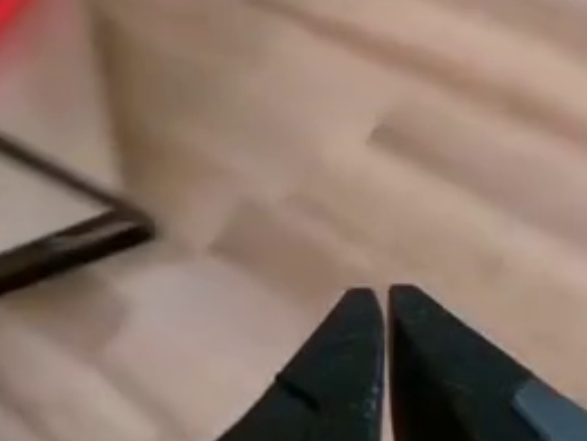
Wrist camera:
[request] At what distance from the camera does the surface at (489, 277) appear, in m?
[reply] 0.345
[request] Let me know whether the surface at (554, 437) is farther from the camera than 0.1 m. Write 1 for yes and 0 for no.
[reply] 0
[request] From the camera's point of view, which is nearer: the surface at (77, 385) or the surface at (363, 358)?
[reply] surface at (363, 358)
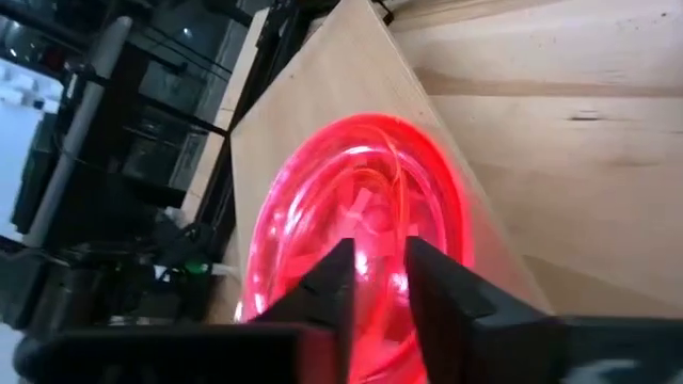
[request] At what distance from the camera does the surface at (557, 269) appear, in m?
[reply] 0.170
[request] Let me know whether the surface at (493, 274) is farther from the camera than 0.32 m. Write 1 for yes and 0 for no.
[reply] 0
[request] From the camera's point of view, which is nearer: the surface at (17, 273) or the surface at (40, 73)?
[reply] surface at (17, 273)
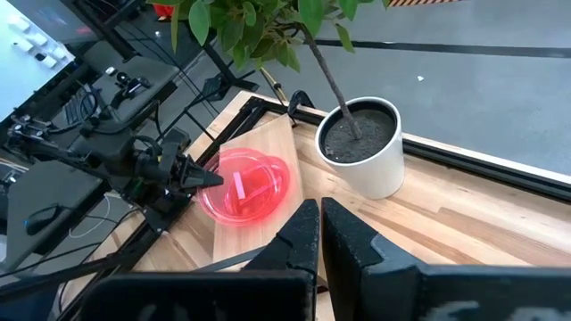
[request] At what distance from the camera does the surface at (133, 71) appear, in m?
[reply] 1.112
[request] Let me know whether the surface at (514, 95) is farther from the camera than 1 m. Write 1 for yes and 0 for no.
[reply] 1
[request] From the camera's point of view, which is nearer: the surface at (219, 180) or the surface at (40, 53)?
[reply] surface at (219, 180)
